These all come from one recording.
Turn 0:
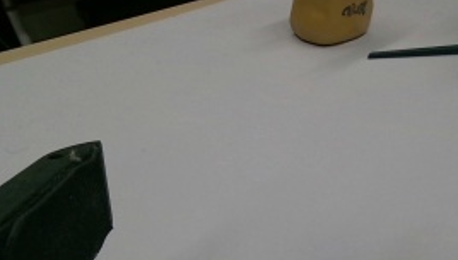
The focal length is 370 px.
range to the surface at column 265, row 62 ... 351 mm
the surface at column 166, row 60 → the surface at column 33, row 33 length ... 1423 mm
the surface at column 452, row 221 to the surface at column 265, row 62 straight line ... 220 mm
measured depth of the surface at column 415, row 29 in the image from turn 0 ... 387 mm
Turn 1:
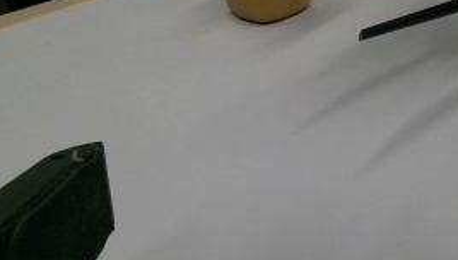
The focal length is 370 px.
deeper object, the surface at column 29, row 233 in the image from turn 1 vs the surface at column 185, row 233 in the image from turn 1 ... the surface at column 185, row 233 in the image from turn 1
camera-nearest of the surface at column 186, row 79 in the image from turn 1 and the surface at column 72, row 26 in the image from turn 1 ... the surface at column 186, row 79 in the image from turn 1
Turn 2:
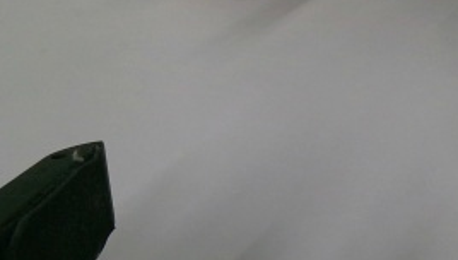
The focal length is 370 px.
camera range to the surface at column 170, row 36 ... 221 mm
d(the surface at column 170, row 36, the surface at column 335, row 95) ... 102 mm
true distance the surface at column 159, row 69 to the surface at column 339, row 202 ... 117 mm
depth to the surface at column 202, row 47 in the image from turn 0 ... 394 mm
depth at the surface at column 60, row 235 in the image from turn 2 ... 75 mm
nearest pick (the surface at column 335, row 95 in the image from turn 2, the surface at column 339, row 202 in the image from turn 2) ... the surface at column 339, row 202 in the image from turn 2
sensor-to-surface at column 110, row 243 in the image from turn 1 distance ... 173 mm
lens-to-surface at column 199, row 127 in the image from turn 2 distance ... 174 mm
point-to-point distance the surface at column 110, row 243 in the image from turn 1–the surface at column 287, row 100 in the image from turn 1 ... 141 mm
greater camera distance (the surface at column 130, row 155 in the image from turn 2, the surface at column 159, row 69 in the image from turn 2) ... the surface at column 159, row 69 in the image from turn 2
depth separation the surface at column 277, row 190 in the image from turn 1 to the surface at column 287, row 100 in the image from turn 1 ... 62 mm
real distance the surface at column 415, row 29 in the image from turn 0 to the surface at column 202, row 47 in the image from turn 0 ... 229 mm
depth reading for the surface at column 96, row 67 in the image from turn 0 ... 371 mm
